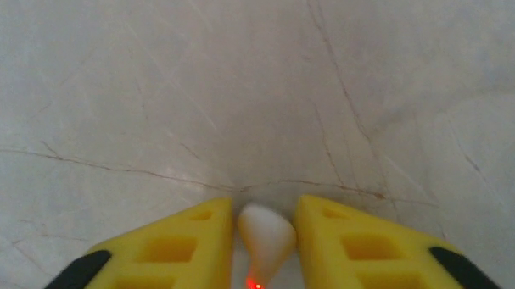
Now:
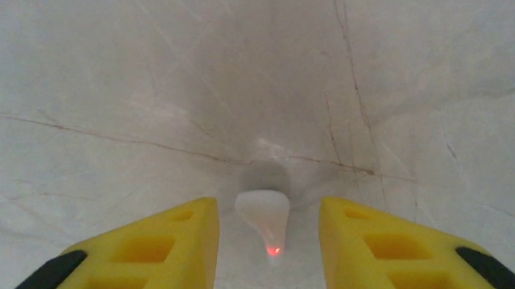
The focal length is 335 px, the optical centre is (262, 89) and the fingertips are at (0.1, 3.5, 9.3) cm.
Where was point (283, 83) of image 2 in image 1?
[269, 95]
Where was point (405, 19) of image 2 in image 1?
[385, 14]
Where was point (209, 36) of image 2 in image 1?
[193, 53]
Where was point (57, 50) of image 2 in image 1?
[59, 79]
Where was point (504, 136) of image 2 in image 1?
out of view
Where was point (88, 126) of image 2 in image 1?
[84, 156]
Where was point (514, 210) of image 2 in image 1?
out of view
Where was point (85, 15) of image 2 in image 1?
[84, 44]
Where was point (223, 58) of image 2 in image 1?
[207, 73]
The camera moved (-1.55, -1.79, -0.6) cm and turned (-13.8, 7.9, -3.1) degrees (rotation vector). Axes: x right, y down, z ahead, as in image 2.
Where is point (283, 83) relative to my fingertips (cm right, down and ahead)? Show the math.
Same point in image 1: (269, 95)
Lens distortion: small
Without the rotation = (269, 95) rotated by (13.8, -7.9, 3.1) degrees = (224, 12)
Parallax in y = 12 - 83 = -71 px
Pixels from centre = 12 - 89 = -77 px
Depth = (focal length * move down - pixels from centre * move ahead) / parallax = (335 * (-1.79) - (-77) * (-0.6)) / (-71) = (-599.65 - 46.2) / (-71) = -645.85 / (-71) = 9.1 cm
Right of the camera = (x - centre x) * depth / focal length = (283 - 262) * 9.1 / 335 = 0.6 cm
Down from the camera = (y - centre y) * depth / focal length = (83 - 89) * 9.1 / 335 = -0.2 cm
Offset = (right, down, depth) - fingertips = (0.6, -0.2, 9.1) - (0.1, 3.5, 9.3) = (0.5, -3.7, -0.2) cm
Between the fingers? no
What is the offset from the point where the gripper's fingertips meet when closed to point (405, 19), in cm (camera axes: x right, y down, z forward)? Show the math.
Same point in image 1: (385, 14)
Lens distortion: small
Without the rotation = (385, 14) rotated by (13.8, -7.9, 3.1) degrees = (349, -66)
Parallax in y = -66 - 19 = -85 px
Pixels from centre = -66 - 89 = -155 px
Depth = (focal length * move down - pixels from centre * move ahead) / parallax = (335 * (-1.79) - (-155) * (-0.6)) / (-85) = (-599.65 - 93) / (-85) = -692.65 / (-85) = 8.1 cm
Right of the camera = (x - centre x) * depth / focal length = (405 - 262) * 8.1 / 335 = 3.5 cm
Down from the camera = (y - centre y) * depth / focal length = (19 - 89) * 8.1 / 335 = -1.7 cm
Offset = (right, down, depth) - fingertips = (3.5, -1.7, 8.1) - (0.1, 3.5, 9.3) = (3.4, -5.2, -1.2) cm
Between the fingers? no
